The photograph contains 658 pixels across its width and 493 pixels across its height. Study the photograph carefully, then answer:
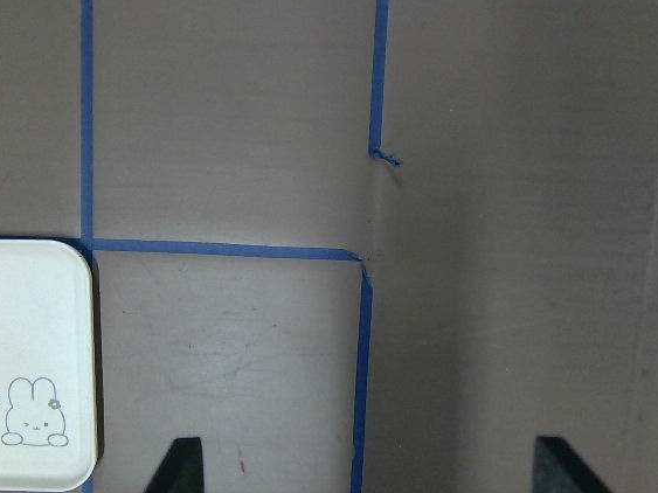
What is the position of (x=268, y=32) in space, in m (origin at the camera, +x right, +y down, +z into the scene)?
(-0.050, -0.175, 0.445)

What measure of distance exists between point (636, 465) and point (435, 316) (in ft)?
0.747

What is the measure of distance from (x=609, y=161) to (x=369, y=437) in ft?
1.025

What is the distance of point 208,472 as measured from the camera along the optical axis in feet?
1.589

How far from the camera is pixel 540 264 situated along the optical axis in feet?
1.513

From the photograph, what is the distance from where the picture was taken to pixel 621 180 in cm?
45.3

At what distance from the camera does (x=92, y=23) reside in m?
0.447

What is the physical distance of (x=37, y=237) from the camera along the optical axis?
46.4 cm

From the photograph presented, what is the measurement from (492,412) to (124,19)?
45.7 centimetres

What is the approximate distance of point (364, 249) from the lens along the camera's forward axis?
462 mm

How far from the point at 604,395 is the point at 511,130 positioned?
24.6 cm

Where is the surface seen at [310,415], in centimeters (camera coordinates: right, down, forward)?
(-1.7, 14.9, 47.7)

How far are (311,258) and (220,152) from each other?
0.386 ft

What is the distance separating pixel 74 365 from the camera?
18.62 inches

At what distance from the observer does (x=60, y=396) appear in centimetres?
47.6

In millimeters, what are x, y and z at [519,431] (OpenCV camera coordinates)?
(168, 164, 476)

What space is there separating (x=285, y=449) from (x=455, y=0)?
40.7cm

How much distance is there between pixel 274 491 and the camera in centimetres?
48.5

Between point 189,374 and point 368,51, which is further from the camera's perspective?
point 189,374
